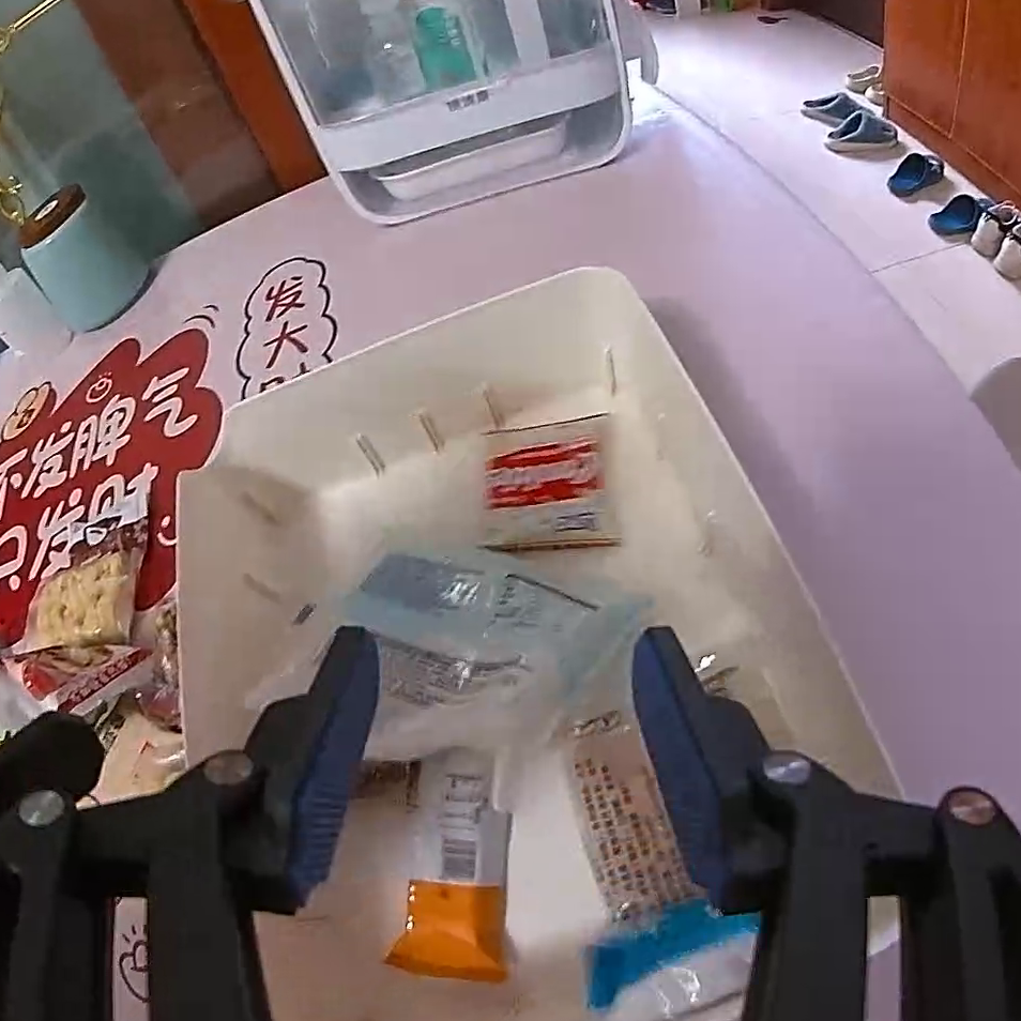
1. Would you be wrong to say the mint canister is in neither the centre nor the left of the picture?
Yes
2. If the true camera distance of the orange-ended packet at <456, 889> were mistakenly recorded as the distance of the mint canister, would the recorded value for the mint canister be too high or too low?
Too low
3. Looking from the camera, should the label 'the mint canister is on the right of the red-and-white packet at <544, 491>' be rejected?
Yes
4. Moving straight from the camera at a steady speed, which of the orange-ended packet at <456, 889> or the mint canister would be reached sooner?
The orange-ended packet
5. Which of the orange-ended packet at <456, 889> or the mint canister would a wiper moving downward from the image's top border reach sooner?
The mint canister
